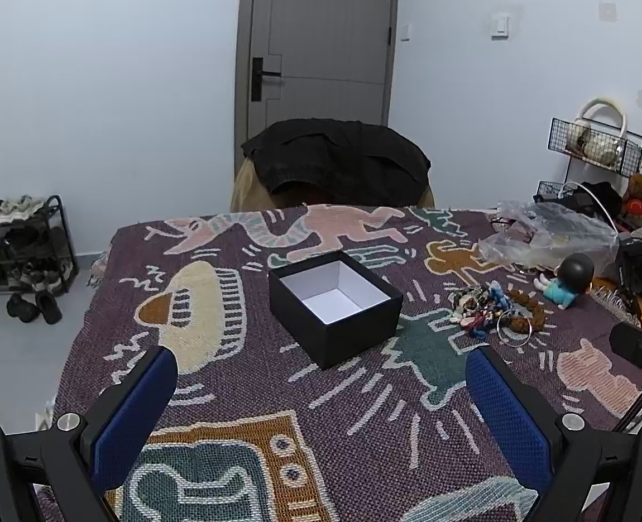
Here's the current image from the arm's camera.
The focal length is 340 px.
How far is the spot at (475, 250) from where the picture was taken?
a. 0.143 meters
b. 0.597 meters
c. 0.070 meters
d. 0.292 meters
b. 0.597 meters
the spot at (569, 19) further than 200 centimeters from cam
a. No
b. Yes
a. No
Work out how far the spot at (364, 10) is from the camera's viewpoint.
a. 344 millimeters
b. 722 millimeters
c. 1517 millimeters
c. 1517 millimeters
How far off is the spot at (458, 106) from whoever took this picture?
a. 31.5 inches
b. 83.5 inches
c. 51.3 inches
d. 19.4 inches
c. 51.3 inches
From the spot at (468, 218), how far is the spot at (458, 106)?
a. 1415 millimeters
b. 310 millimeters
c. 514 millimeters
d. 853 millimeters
d. 853 millimeters
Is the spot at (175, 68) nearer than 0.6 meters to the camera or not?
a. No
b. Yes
a. No
